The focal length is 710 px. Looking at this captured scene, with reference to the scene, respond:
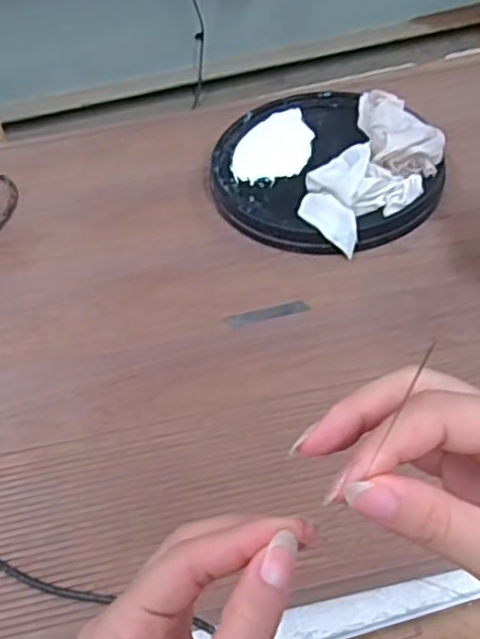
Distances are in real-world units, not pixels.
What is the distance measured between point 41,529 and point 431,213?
614 millimetres

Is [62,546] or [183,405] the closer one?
[62,546]

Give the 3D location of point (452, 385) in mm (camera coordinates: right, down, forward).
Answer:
(78, 24, 254)

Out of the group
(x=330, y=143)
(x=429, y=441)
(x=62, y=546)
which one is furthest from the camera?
(x=330, y=143)

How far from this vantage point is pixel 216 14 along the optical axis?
2515 millimetres

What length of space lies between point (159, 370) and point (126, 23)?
199.7cm

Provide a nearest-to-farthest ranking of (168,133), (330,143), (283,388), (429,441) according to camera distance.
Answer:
(429,441) → (283,388) → (330,143) → (168,133)

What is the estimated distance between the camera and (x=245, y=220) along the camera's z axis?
0.937 meters

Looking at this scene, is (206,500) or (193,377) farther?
(193,377)

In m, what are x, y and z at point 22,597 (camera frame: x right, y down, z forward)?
(-0.200, 0.256, 0.645)

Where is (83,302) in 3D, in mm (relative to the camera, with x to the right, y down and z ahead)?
(-195, -20, 888)

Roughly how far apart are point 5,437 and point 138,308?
8.68 inches

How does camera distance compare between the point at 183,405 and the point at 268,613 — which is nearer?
the point at 268,613

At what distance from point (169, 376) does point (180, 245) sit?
0.687 ft

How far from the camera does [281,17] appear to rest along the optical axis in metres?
2.635

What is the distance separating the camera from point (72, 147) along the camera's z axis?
3.798ft

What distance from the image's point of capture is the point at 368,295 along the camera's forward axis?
0.860 m

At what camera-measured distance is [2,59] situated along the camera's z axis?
98.64 inches

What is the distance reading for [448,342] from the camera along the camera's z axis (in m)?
0.788

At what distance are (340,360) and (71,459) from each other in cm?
31.3

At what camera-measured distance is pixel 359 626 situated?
0.658 m

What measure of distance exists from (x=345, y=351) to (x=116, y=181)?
465mm

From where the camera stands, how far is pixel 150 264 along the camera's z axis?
92.2 centimetres
